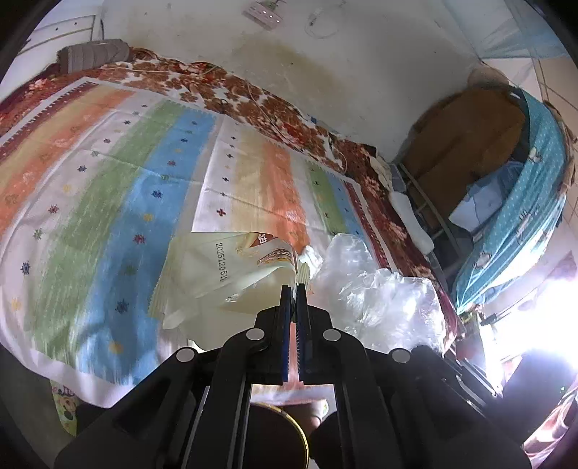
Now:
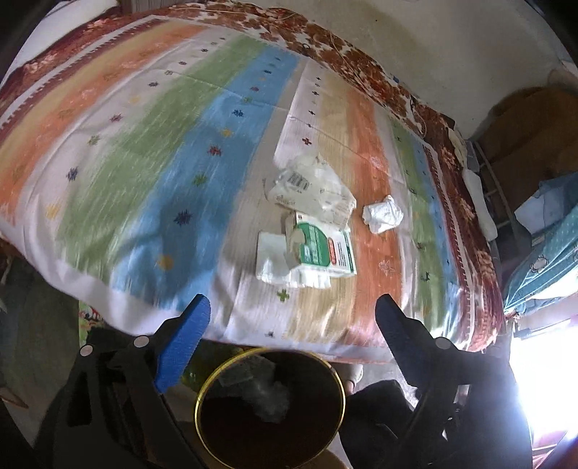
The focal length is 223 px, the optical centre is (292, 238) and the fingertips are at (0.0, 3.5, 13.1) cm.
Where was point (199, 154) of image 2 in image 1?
[126, 243]
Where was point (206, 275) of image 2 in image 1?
[149, 354]
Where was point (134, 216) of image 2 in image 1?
[83, 308]
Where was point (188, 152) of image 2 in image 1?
[116, 243]
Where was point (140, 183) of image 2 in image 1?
[82, 276]
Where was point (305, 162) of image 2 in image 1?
[219, 236]
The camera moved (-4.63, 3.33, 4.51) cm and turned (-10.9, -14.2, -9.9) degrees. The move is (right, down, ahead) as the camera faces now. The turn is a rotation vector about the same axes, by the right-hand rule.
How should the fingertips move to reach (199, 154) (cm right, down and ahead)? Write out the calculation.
In image 1: (126, 243)
Lens distortion: too large to triangulate
Depth by eye ≈ 28.5 cm
Right of the camera ≈ -13.3 cm
Down from the camera ≈ -12.2 cm
From the fingertips = (right, down, depth) - fingertips = (-13.3, -12.2, 28.5) - (0.0, 3.5, 13.1) = (-13.3, -15.7, 15.4) cm
If I closed now, would that point be between the fingertips? no
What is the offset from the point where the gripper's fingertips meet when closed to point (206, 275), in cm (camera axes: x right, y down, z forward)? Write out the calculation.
In image 1: (149, 354)
Lens distortion: too large to triangulate
Depth by eye ≈ 23.0 cm
Right of the camera ≈ -9.5 cm
Down from the camera ≈ 4.0 cm
From the fingertips = (right, down, depth) - fingertips = (-9.5, 4.0, 23.0) - (0.0, 3.5, 13.1) = (-9.5, 0.5, 9.9) cm
If I closed now, would that point be between the fingertips? no
